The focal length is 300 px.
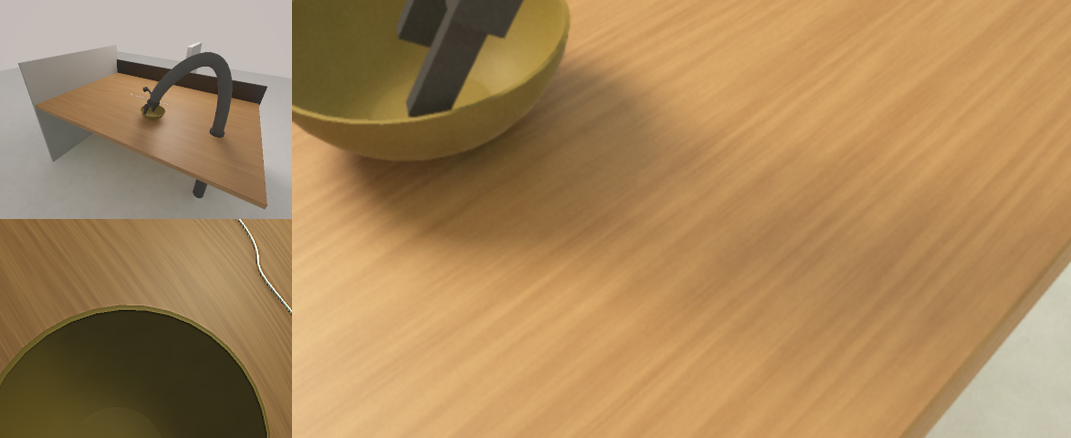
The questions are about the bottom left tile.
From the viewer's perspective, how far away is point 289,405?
0.901 ft

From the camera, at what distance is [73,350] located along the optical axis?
0.597 ft

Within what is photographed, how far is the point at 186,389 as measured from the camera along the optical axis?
0.706ft

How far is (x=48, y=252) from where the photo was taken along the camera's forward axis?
23.9 cm

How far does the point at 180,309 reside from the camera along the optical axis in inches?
10.36

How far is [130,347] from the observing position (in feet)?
0.662

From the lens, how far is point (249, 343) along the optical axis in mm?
280

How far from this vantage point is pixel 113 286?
0.813ft
